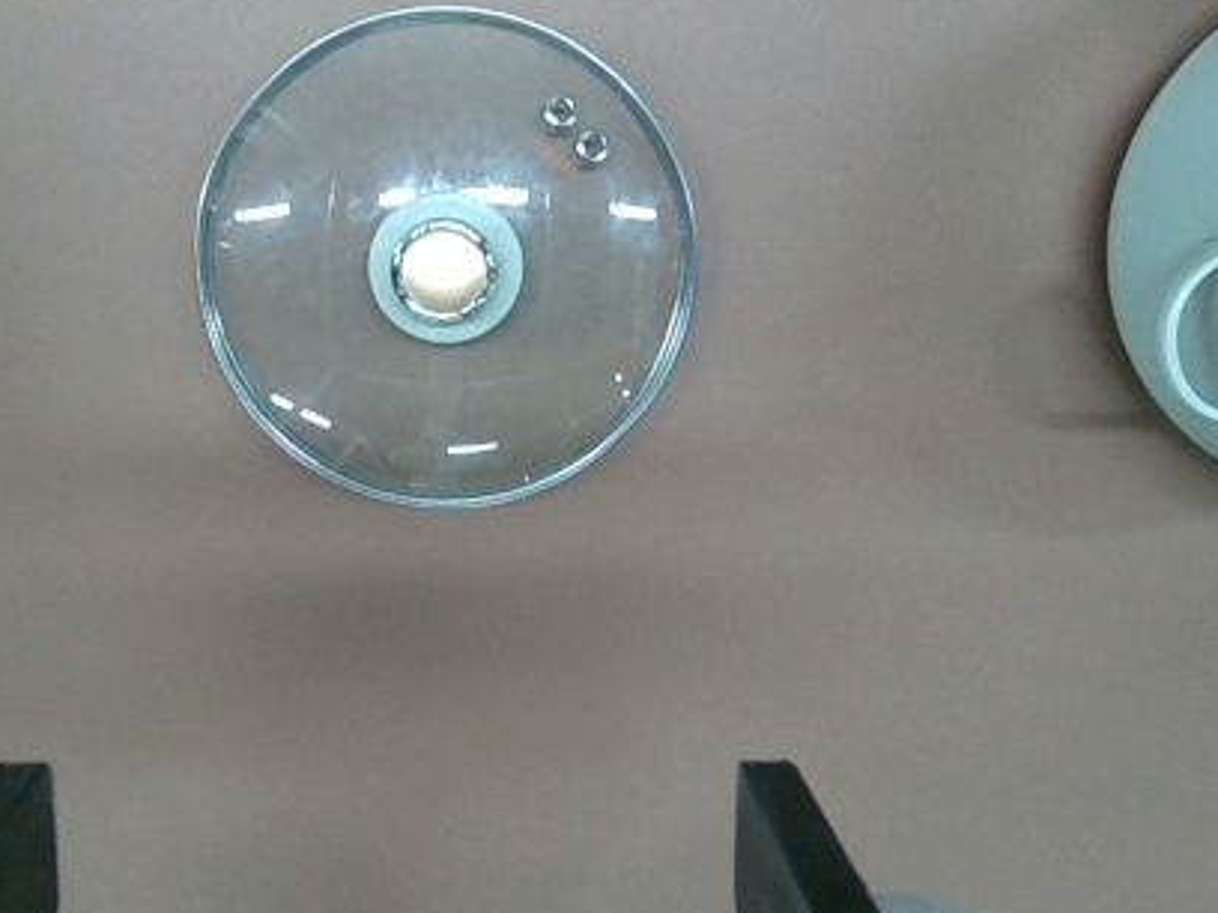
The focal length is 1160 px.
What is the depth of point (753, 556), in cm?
57.6
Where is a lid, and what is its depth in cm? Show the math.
Position in the image: (446, 216)
Edges: (198, 258), (694, 258)
Span in pixels = 694 - 198 = 496 px
Real span ~ 23.6 cm
Depth = focal length * real span / span in pixels = 1160 * 23.6 / 496 = 55.2 cm
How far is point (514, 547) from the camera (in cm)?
57.5
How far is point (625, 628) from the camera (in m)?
0.581
